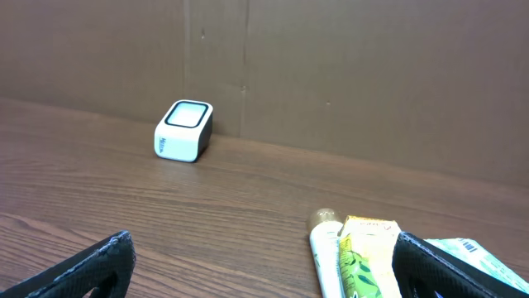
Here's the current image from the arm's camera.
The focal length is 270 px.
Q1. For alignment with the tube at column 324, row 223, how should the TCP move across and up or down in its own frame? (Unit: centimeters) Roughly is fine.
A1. In the gripper frame, pointing the fingers straight at the tube at column 324, row 223 calls for a shift of 7 cm right and 15 cm down.

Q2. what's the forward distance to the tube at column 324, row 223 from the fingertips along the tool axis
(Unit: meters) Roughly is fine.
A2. The forward offset of the tube at column 324, row 223 from the gripper's fingertips along the tool axis is 0.19 m.

